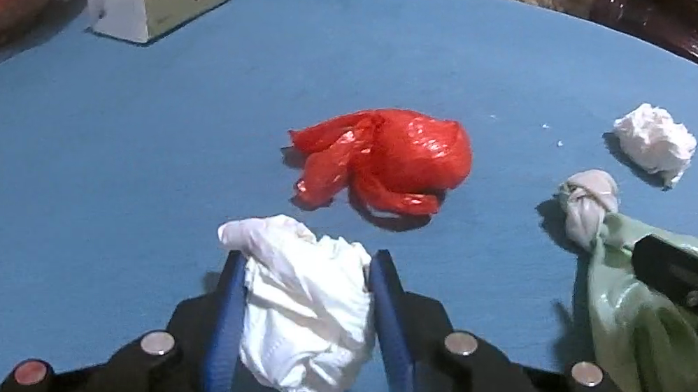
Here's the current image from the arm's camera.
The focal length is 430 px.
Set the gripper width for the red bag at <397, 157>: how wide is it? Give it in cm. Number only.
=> 4.8
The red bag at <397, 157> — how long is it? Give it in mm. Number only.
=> 79
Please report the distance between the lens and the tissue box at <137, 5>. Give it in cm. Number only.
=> 31.5
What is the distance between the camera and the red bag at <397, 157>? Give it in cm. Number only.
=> 19.1
